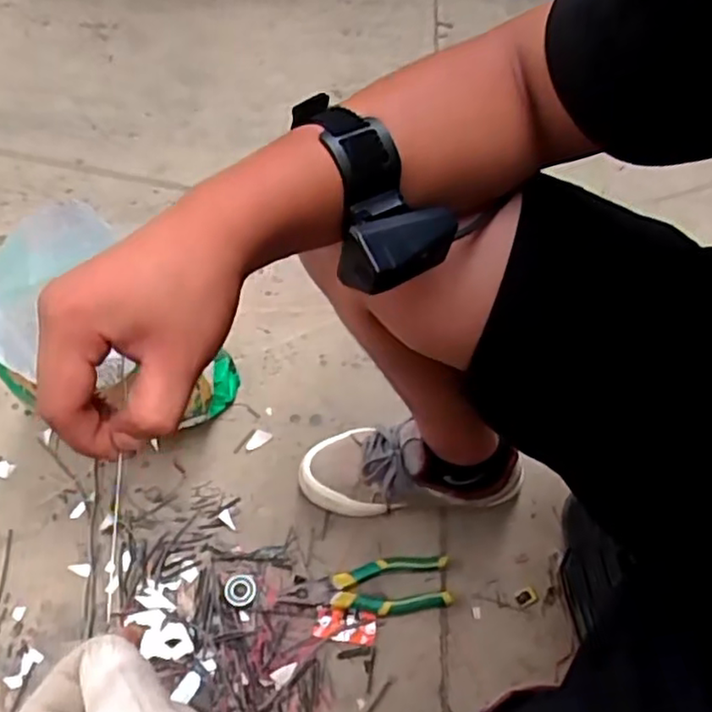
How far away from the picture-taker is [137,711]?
0.228 m

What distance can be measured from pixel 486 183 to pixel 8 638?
72.6cm

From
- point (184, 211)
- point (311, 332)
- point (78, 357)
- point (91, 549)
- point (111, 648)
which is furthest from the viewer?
point (311, 332)

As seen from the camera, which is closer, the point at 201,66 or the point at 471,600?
the point at 471,600

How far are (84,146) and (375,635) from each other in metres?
0.921

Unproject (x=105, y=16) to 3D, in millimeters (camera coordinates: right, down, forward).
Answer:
(-502, -680, 1328)

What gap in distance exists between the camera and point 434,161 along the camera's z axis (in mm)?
366

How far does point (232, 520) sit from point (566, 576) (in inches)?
15.91

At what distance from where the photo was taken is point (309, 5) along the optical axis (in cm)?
132.2

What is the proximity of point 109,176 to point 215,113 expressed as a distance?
22.9 centimetres

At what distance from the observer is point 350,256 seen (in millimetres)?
343

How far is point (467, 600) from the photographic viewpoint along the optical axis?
75.8 cm

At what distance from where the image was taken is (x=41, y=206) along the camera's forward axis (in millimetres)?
1078

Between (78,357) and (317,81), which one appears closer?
(78,357)

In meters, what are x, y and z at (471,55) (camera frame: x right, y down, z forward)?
(0.066, -0.171, 0.379)

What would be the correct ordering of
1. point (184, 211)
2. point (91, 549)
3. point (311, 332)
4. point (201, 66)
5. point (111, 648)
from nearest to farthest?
point (111, 648) < point (184, 211) < point (91, 549) < point (311, 332) < point (201, 66)

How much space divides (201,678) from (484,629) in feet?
1.042

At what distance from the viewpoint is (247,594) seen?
0.762 metres

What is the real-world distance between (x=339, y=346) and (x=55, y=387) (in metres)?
0.644

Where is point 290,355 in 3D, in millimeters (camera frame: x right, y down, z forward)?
(-90, -1, 910)

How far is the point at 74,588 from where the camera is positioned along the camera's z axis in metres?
0.775

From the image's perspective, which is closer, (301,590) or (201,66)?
(301,590)

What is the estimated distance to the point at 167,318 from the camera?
294 millimetres
